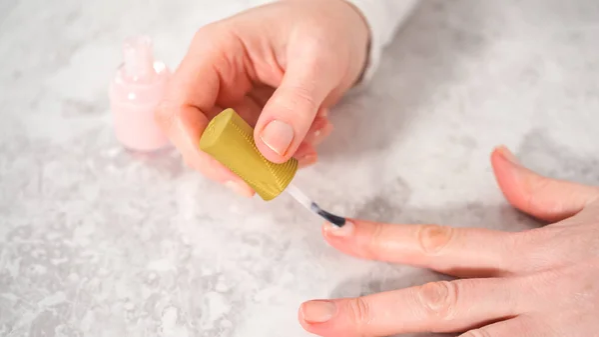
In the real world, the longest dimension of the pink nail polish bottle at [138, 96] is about 48 mm.
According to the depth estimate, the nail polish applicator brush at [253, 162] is 336 mm from the camera.
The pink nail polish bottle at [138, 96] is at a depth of 392 mm.
